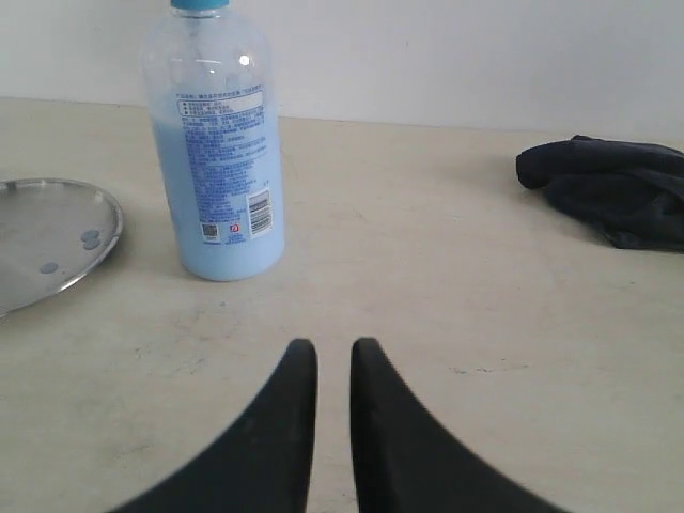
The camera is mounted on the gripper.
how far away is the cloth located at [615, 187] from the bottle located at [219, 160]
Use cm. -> 34.4 cm
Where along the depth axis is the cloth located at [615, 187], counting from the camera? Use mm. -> 469 mm
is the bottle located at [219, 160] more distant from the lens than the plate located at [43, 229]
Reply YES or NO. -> NO
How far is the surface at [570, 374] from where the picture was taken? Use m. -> 0.341 m
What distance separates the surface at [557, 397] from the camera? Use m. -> 0.326 m
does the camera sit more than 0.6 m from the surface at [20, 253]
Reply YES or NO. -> NO
